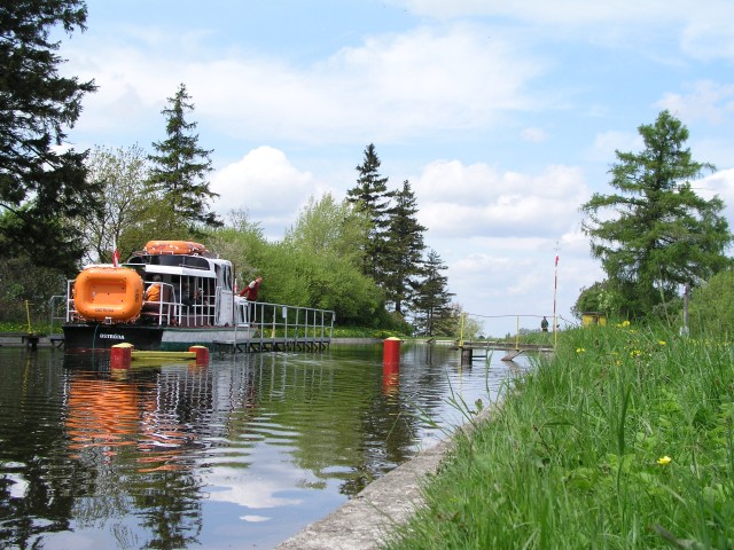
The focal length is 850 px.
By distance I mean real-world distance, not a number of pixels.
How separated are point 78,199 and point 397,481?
30723 mm

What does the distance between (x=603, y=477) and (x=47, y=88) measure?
30819mm

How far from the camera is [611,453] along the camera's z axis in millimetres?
4574

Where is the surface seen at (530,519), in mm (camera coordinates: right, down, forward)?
(675, 1012, 3527)

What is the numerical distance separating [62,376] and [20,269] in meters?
23.5

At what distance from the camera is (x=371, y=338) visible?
7006cm

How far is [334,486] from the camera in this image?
24.2 feet

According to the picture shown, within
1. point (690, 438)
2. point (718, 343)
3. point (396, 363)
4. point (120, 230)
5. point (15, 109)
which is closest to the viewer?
point (690, 438)

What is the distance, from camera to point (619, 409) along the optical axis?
18.9 feet

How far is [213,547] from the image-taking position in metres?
5.48

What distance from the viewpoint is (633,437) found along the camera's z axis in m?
5.15

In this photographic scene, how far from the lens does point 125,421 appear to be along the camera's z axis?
35.7 feet

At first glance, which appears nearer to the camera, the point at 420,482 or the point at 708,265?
the point at 420,482

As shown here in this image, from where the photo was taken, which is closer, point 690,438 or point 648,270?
point 690,438

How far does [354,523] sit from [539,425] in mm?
1243

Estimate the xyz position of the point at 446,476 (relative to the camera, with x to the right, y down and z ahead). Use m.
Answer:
(0.48, 1.22, 5.16)

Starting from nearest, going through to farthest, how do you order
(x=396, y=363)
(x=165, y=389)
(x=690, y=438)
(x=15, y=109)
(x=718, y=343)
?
(x=690, y=438) < (x=718, y=343) < (x=165, y=389) < (x=396, y=363) < (x=15, y=109)

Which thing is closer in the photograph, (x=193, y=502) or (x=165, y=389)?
(x=193, y=502)

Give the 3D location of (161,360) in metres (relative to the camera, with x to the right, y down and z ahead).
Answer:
(-6.02, 2.50, 24.94)

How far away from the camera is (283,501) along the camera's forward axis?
6.87m

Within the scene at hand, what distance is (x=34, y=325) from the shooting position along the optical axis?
36.2 metres

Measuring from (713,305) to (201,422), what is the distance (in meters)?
6.46

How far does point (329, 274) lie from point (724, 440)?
64.5 metres
